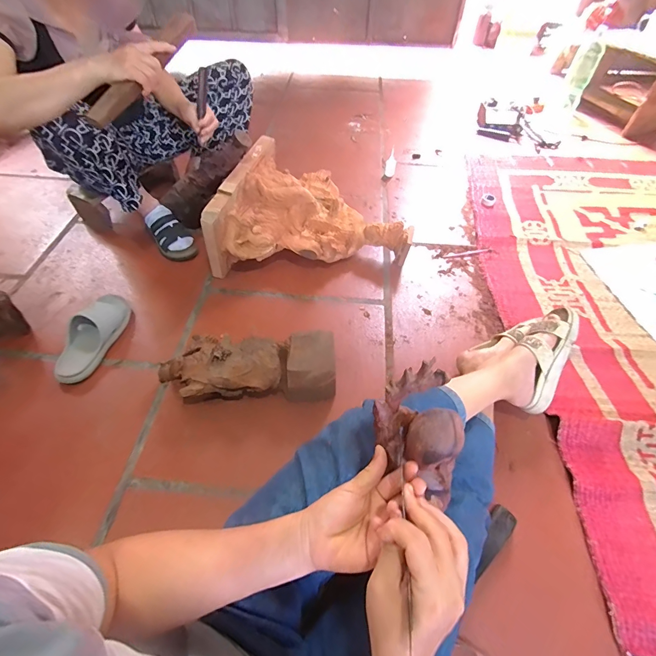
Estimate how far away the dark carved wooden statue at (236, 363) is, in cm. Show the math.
Edge pixels: (158, 368), (335, 367)
Physical size across the view ≈ 39.1 cm
Size in the image = √((335 - 158)² + (368 - 367)²) = 177 px
Focal length ≈ 350 px
Depth = focal length · physical size / size in the image = 350 · 39.1 / 177 = 77.3 cm
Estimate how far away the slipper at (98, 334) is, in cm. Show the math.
Edge pixels: (119, 296), (57, 382)
Physical size across the view ≈ 25.5 cm
Size in the image = √((119 - 57)² + (382 - 296)²) = 106 px
Depth = focal length · physical size / size in the image = 350 · 25.5 / 106 = 84.2 cm
